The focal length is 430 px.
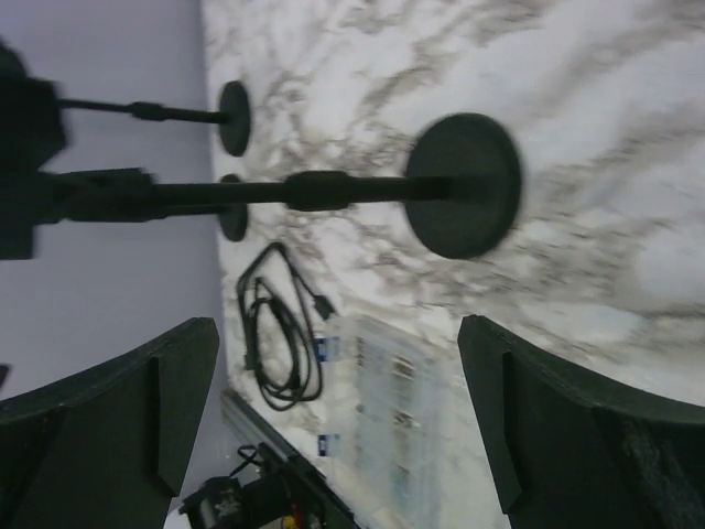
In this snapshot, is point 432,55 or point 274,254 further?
point 274,254

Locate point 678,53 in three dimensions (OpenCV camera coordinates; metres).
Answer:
(0.162, -0.107, 0.215)

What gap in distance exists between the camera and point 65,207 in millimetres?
182

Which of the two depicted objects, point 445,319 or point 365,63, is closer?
point 445,319

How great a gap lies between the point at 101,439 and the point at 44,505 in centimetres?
1.4

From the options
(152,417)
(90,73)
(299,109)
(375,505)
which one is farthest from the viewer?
(90,73)

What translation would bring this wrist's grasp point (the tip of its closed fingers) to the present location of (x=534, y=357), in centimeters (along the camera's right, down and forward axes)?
(4.7, 0.1, -5.0)

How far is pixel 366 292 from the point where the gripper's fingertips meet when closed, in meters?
0.299

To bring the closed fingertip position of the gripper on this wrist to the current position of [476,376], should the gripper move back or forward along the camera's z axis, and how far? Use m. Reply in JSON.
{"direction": "back", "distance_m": 0.019}

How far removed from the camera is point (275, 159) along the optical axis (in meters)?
0.576

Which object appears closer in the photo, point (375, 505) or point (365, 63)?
point (365, 63)

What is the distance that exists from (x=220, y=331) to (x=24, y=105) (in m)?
0.739

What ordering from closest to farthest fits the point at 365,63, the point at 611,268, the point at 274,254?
the point at 611,268 → the point at 365,63 → the point at 274,254

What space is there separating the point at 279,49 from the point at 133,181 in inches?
16.16

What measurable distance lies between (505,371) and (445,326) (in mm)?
262

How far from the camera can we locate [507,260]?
0.309 metres

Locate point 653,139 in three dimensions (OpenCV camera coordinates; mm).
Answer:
(159, -68, 227)

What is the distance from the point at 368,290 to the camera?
1.456 ft

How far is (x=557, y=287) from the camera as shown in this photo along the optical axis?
0.280 m

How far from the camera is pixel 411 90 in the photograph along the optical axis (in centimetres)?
36.4

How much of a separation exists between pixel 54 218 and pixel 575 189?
0.910ft

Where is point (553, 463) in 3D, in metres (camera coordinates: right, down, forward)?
(0.037, 0.037, 0.081)

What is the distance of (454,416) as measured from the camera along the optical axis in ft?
1.201

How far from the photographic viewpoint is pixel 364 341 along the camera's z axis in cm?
45.6

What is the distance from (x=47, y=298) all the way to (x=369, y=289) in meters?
0.567

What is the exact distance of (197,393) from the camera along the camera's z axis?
0.128 metres

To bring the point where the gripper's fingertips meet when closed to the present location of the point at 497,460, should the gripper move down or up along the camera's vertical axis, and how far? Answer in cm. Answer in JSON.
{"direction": "down", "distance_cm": 3.1}
